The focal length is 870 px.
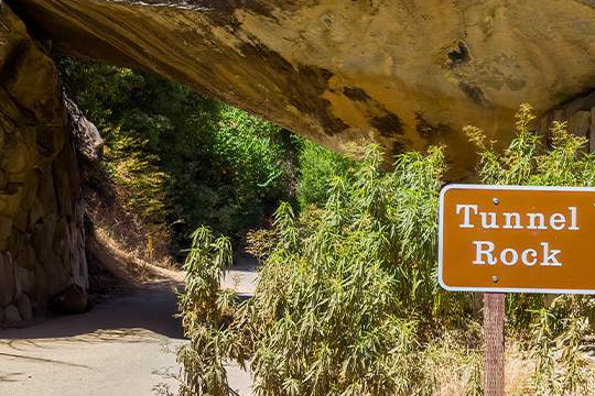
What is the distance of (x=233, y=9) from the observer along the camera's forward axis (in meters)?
8.15

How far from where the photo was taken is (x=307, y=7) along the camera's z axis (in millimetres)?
7835

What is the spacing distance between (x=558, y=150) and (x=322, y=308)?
107 inches

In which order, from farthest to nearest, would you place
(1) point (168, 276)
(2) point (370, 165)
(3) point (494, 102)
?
(1) point (168, 276) → (3) point (494, 102) → (2) point (370, 165)

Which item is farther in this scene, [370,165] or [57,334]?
[57,334]

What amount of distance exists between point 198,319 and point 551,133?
13.5ft

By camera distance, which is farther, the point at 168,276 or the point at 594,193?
the point at 168,276

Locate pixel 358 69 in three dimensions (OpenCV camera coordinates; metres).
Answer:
(0.59, -1.24, 8.38)

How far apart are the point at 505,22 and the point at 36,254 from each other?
22.5 ft

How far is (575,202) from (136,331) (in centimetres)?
839

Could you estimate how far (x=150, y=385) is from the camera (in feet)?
25.8

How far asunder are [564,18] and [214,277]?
156 inches

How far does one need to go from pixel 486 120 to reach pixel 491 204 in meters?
5.93

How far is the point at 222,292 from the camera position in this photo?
527 cm

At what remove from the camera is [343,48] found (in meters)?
8.21

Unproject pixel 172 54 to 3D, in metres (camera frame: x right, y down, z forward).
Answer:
(-1.32, -1.55, 9.50)

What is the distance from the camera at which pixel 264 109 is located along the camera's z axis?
982 centimetres

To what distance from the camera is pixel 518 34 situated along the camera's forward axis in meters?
7.59

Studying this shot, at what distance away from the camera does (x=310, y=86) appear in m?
8.89

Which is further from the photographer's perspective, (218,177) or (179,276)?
(218,177)

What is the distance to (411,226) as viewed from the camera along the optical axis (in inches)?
234

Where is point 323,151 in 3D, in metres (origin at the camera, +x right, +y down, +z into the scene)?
(0.67, -1.19, 22.13)

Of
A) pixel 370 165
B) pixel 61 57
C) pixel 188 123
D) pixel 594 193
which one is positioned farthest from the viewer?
pixel 188 123
